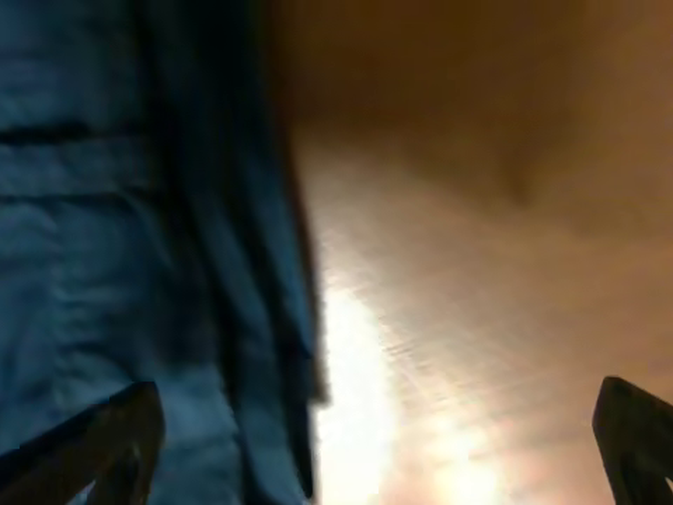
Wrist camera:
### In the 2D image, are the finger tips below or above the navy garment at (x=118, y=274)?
below

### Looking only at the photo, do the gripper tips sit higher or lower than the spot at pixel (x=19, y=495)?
higher

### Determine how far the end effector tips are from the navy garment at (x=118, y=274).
2.9 inches

